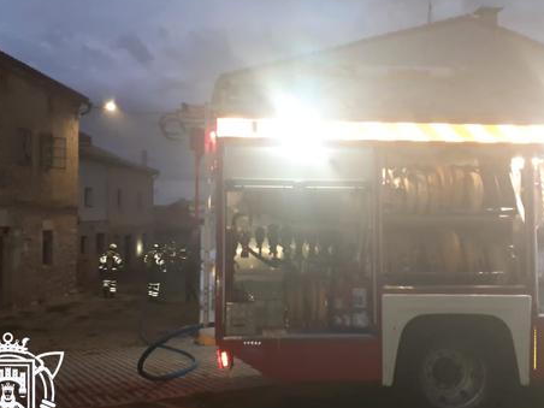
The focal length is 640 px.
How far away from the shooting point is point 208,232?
5.81m

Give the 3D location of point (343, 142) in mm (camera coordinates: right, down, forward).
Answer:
(624, -534, 5522)

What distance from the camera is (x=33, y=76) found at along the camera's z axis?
55.4 ft

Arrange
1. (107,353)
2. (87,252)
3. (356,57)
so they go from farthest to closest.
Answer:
(87,252)
(356,57)
(107,353)

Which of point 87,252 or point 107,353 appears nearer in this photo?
point 107,353

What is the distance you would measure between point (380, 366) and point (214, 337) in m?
1.45

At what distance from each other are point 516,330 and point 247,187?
2.66 metres

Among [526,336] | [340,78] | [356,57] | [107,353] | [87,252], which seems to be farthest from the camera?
[87,252]

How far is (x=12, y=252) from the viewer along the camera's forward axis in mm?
16063

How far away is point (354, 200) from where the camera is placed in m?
5.73

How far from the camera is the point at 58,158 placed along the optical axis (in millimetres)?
18242

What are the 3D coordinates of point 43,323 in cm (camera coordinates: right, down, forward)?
(-481, 252, 1373)

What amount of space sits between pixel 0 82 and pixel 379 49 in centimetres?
973

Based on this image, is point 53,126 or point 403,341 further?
point 53,126

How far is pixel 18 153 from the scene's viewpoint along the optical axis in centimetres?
1642

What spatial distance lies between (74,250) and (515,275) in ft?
53.7

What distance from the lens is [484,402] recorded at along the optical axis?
543cm

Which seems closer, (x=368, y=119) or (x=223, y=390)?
(x=368, y=119)

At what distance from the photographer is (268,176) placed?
18.8 ft

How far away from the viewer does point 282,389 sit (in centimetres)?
694

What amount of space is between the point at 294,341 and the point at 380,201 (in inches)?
56.3

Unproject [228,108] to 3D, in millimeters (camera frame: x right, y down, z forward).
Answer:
(-379, -825, 5571)

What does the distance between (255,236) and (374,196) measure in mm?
1178
